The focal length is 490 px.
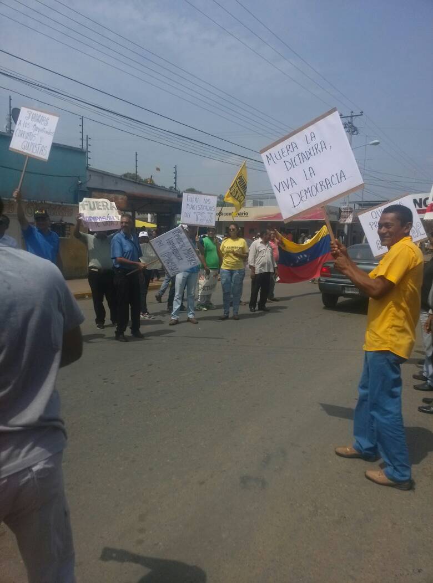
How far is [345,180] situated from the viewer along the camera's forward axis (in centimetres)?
426

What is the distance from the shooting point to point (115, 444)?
395cm

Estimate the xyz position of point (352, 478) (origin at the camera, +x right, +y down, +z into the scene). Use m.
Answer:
(0.97, 1.33, 3.45)

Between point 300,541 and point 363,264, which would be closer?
point 300,541

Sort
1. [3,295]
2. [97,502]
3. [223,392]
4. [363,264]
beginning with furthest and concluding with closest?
[363,264] > [223,392] > [97,502] > [3,295]

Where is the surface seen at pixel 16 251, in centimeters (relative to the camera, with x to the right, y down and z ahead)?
(-68, -14, 166)

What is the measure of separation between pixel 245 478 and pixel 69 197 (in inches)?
606

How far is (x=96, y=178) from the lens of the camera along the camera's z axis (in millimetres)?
18719

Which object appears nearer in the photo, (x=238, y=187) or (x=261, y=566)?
(x=261, y=566)

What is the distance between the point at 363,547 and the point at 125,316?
5393 mm

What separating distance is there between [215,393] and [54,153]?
1393cm

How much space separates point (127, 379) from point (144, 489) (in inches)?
96.2

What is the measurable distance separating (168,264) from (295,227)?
30.2m

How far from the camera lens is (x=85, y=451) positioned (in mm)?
3832

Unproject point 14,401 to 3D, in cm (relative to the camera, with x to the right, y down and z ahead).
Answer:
(-67, 37, 162)

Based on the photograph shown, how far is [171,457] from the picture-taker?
373cm

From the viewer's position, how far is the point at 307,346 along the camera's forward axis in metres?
7.40

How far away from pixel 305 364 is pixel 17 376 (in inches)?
201

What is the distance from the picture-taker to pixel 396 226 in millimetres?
3293

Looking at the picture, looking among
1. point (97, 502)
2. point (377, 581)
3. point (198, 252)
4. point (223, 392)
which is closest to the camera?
point (377, 581)

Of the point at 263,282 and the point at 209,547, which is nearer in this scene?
the point at 209,547

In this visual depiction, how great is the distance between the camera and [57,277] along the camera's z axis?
1.71 metres

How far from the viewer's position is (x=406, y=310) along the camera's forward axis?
3.20 m
